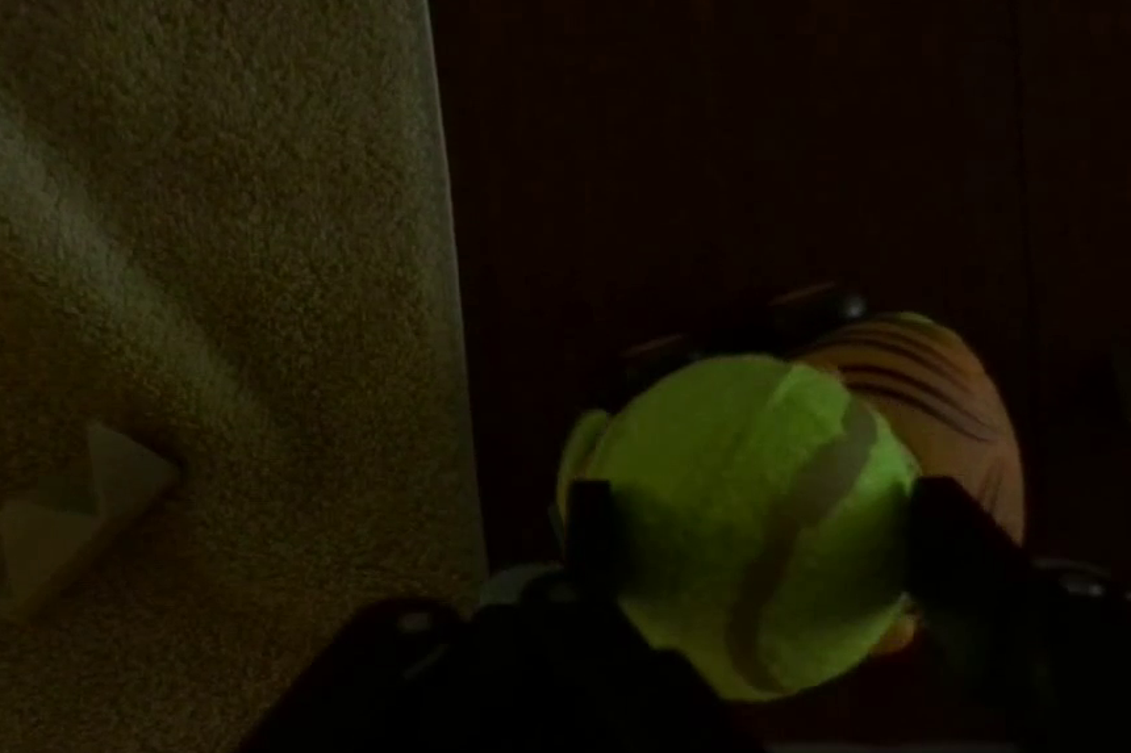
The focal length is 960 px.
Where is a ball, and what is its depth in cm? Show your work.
Location: (743, 522)
Edges: (668, 376), (853, 668)
Span in pixels = √((853 − 668)² + (668 − 376)²) = 346 px
True span ≈ 6.0 cm
Distance = focal length × true span / span in pixels = 960 × 6.0 / 346 = 16.6 cm
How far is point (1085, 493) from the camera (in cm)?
29.1
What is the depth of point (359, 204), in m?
0.261
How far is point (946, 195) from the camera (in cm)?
27.9
